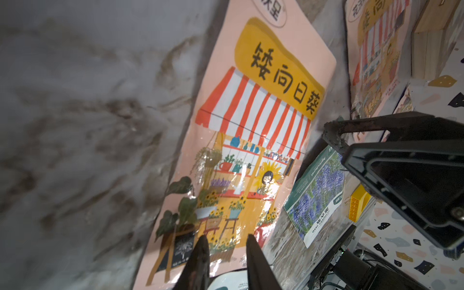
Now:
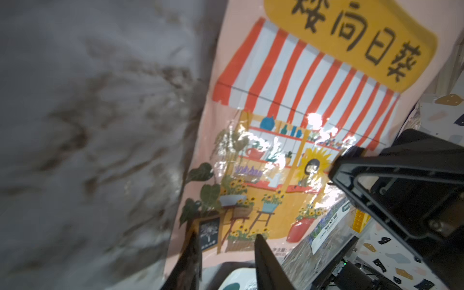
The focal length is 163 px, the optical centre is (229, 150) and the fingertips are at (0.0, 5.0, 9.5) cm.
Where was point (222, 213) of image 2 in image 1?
[197, 227]
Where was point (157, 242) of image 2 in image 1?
[130, 261]
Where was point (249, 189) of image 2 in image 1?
[219, 200]
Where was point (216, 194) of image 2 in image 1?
[193, 207]
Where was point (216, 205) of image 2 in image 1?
[192, 218]
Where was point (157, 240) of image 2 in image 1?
[130, 259]
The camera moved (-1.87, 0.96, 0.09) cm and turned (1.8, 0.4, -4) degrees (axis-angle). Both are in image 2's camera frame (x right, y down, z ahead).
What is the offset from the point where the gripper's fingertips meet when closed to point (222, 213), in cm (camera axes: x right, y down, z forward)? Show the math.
Same point in image 1: (197, 227)
Lens distortion: small
Corrected for the turn = (197, 227) rotated by (-1.8, -0.4, 4) degrees = (190, 231)
Disparity in x = 190 - 222 = -32 px
Pixels from centre = 190 - 229 = -39 px
Depth = (focal length · move right - pixels from centre · move ahead) / disparity = (163 · (-1.87) - (-39) · 0.09) / (-32) = (-304.81 - (-3.51)) / (-32) = -301.3 / (-32) = 9.4 cm
Right of the camera ≈ -0.4 cm
Down from the camera ≈ 3.4 cm
Offset = (right, down, depth) - fingertips = (-0.4, 3.4, 9.4) - (0.0, 5.0, 9.5) = (-0.4, -1.6, -0.1) cm
Between the fingers? maybe
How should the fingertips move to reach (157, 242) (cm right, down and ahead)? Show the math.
Same point in image 1: (130, 261)
Lens distortion: small
Corrected for the turn = (130, 261) rotated by (-1.8, -0.4, 4) degrees = (118, 262)
Disparity in x = 118 - 157 = -39 px
Pixels from centre = 118 - 229 = -111 px
Depth = (focal length · move right - pixels from centre · move ahead) / disparity = (163 · (-1.87) - (-111) · 0.09) / (-39) = (-304.81 - (-9.99)) / (-39) = -294.82 / (-39) = 7.6 cm
Right of the camera ≈ -3.3 cm
Down from the camera ≈ 4.0 cm
Offset = (right, down, depth) - fingertips = (-3.3, 4.0, 7.6) - (0.0, 5.0, 9.5) = (-3.3, -1.0, -1.9) cm
Between the fingers? no
